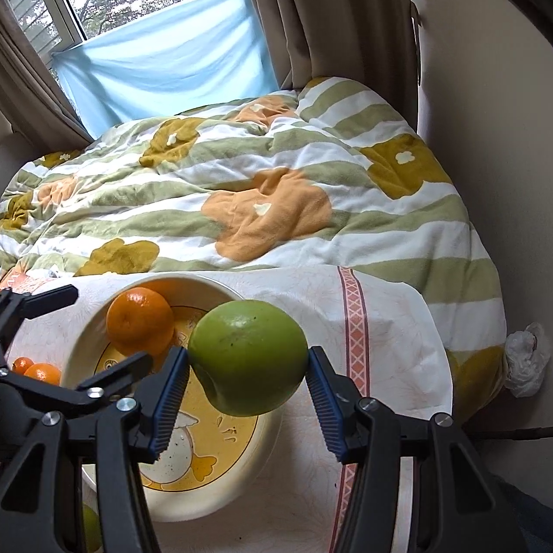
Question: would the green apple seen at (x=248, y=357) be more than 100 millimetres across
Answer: no

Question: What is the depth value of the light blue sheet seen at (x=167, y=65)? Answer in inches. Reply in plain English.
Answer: In camera coordinates, the light blue sheet seen at (x=167, y=65) has a depth of 36.9 inches.

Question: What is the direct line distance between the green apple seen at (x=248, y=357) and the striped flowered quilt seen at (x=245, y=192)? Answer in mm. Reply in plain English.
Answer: The green apple seen at (x=248, y=357) and the striped flowered quilt seen at (x=245, y=192) are 547 millimetres apart.

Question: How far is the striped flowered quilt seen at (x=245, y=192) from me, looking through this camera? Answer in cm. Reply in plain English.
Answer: The striped flowered quilt seen at (x=245, y=192) is at a depth of 59.1 centimetres.

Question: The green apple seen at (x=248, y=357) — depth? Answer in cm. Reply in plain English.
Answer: From the viewpoint of this photo, the green apple seen at (x=248, y=357) is 10.1 centimetres away.

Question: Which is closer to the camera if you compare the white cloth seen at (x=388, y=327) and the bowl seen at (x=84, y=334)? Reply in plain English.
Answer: Between the white cloth seen at (x=388, y=327) and the bowl seen at (x=84, y=334), the one closer to the camera is the white cloth.

